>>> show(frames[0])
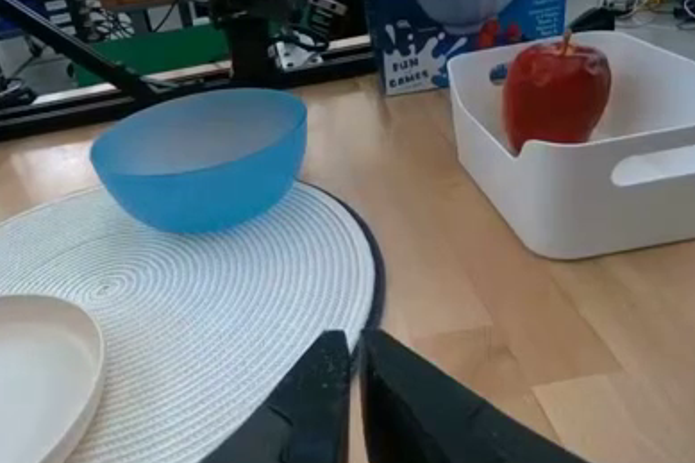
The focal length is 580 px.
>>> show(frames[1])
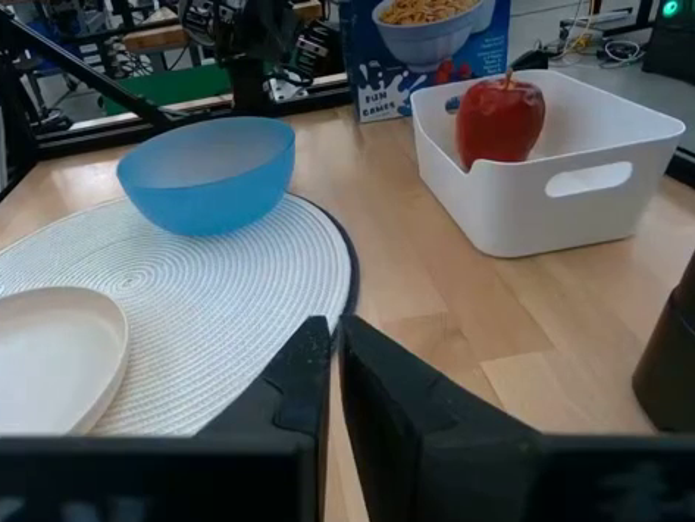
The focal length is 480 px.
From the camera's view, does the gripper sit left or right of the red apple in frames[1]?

left

